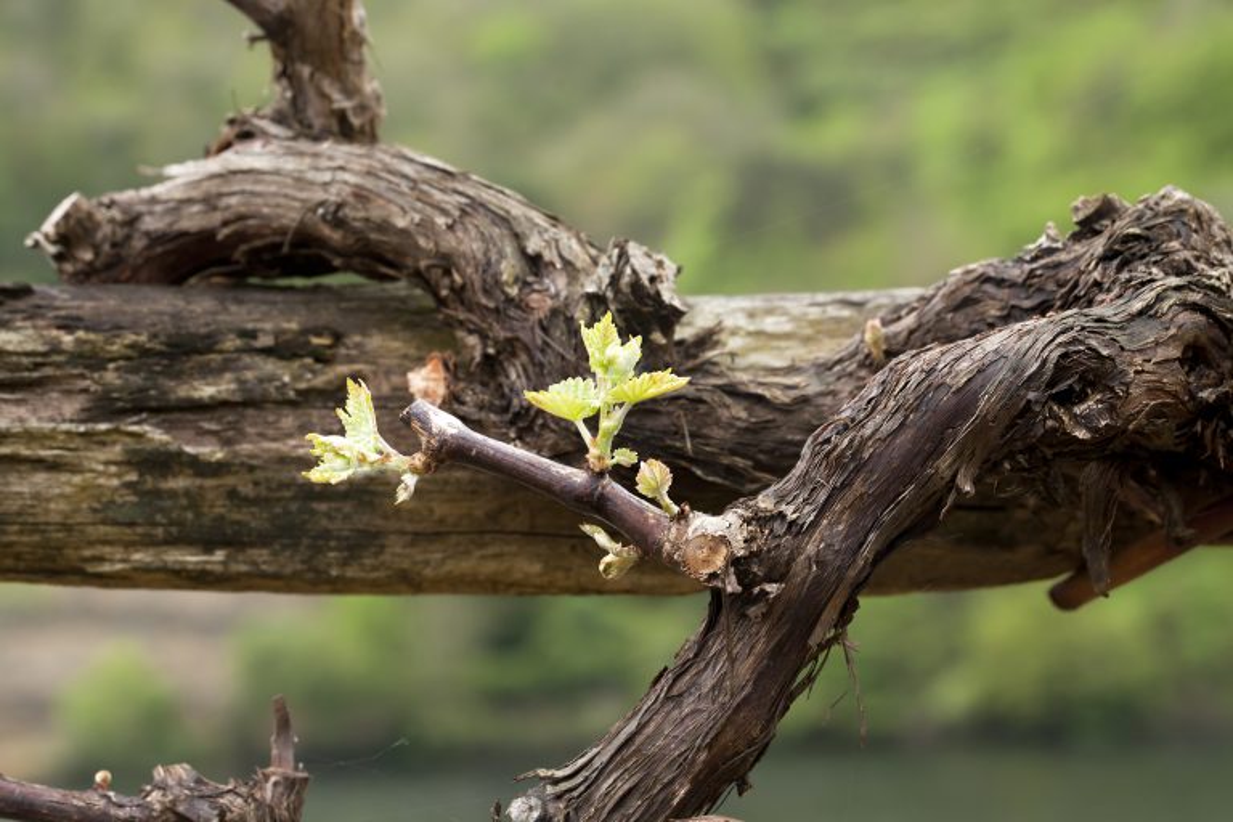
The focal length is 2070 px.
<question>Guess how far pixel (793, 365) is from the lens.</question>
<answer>~82.1cm</answer>
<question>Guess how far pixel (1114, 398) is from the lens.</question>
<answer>~68.7cm</answer>
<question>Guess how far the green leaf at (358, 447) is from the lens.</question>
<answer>~59.2cm</answer>
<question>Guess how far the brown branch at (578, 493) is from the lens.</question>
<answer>~60.5cm</answer>
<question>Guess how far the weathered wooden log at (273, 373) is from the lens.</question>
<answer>~81.9cm</answer>
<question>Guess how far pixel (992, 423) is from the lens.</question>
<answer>~66.4cm</answer>
